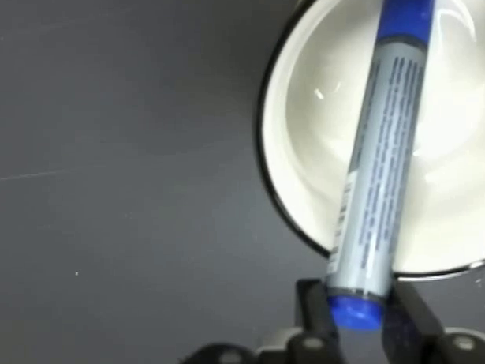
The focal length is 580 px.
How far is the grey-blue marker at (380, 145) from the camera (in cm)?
16.0
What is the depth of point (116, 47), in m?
0.233
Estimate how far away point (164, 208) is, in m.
0.268
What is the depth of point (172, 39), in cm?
23.0
